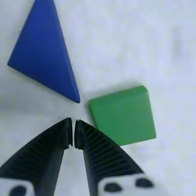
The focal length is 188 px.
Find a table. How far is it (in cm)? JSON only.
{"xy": [161, 36], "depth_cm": 10.3}
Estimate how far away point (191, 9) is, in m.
0.10
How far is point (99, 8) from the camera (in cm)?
9.9
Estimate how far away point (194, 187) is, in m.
0.14
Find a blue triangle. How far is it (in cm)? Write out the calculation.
Location: (44, 53)
Opposite edges: (7, 64), (66, 48)
Span in the image = √((66 − 7)² + (64 − 48)²) = 61 px
Actual span ≈ 3.5 cm
Distance from the camera = focal length × actual span ÷ span in the image = 188 × 3.5 ÷ 61 = 10.8 cm
